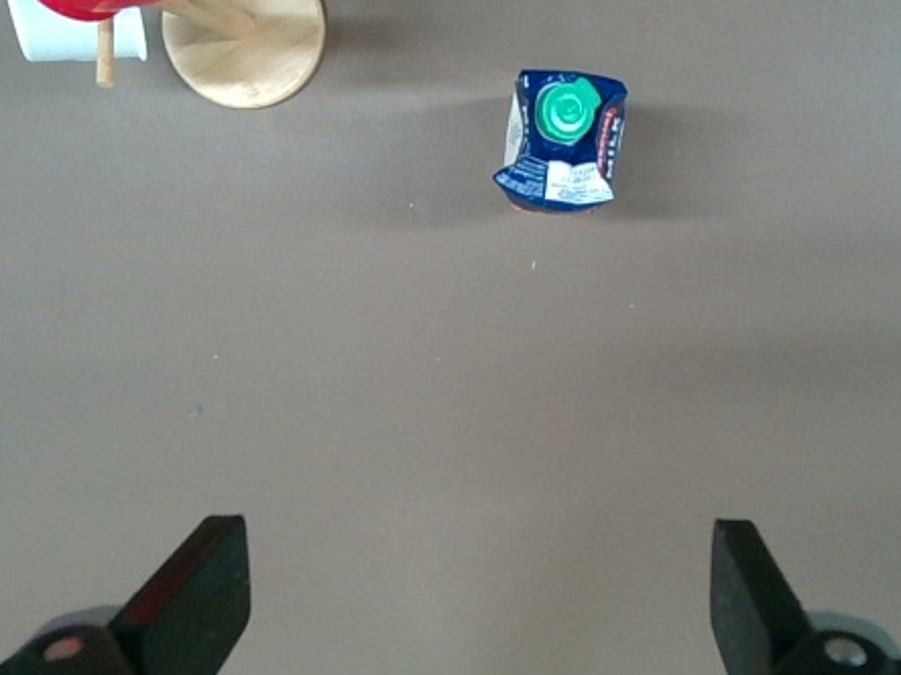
Aligning the claw with the green cap in the gripper frame takes 0.032 meters right and 0.129 meters up.
The remaining forward travel before the fingers are even with the green cap is 0.278 meters.
